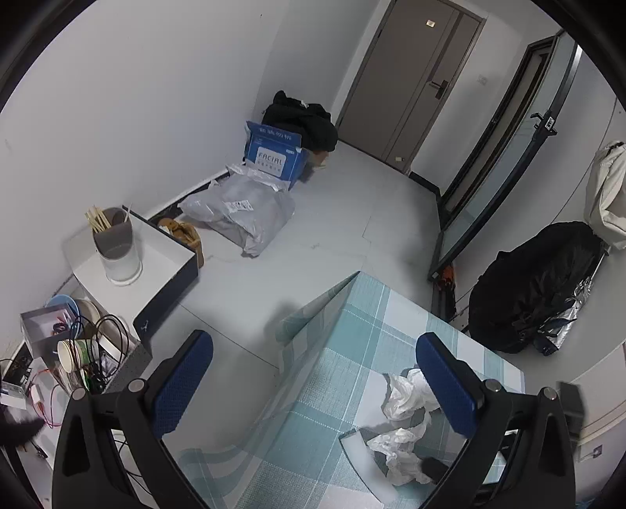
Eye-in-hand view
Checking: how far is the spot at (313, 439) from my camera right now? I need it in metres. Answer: Approx. 0.186m.
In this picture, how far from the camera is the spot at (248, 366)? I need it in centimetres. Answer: Approx. 59.8cm.
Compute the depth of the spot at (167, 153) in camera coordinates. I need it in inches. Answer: Approx. 24.7in.
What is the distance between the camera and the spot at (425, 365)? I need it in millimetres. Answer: Approx. 93mm.
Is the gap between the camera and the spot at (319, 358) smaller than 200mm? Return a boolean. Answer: False
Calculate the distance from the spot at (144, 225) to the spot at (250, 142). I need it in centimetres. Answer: Approx. 70.1cm.
